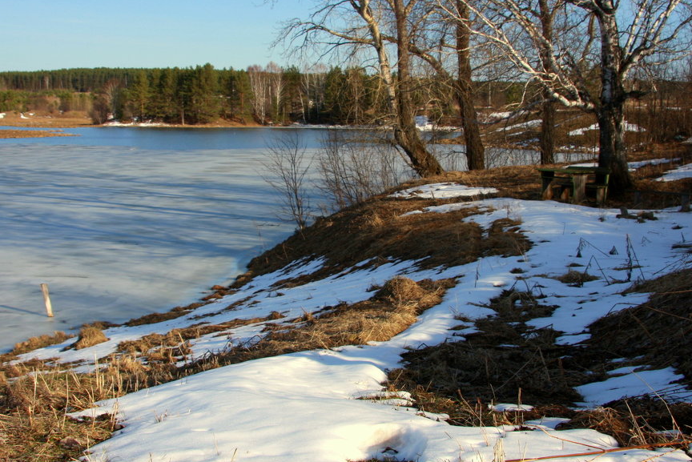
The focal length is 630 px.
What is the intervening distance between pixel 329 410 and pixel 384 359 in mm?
1346

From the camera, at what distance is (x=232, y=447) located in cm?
299

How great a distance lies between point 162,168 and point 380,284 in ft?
97.0

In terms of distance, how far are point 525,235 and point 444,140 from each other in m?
17.9

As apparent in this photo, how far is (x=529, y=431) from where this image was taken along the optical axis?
10.4ft

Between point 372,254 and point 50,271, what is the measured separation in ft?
26.9

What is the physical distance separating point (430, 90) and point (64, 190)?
18558 millimetres

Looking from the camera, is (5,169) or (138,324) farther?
(5,169)

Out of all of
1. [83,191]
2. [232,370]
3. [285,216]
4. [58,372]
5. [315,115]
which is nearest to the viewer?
[232,370]

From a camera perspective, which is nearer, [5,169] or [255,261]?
[255,261]

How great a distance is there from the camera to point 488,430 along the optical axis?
3185mm

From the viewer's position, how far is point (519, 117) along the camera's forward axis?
12492 millimetres

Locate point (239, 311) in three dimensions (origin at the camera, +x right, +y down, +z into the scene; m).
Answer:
(-1.54, 1.16, 9.10)

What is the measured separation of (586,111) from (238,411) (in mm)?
10105

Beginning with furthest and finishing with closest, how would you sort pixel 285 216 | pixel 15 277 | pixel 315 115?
1. pixel 315 115
2. pixel 285 216
3. pixel 15 277

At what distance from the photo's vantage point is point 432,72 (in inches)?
657

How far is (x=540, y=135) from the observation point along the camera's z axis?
60.2 feet

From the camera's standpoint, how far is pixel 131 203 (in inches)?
921

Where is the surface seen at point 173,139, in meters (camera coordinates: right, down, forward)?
(-17.09, -9.05, 61.15)

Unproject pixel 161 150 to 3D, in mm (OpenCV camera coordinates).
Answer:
(-14099, -6125, 47176)

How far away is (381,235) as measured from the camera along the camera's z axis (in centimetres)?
1158

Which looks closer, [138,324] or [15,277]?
[138,324]

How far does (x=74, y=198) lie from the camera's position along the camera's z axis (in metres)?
24.6
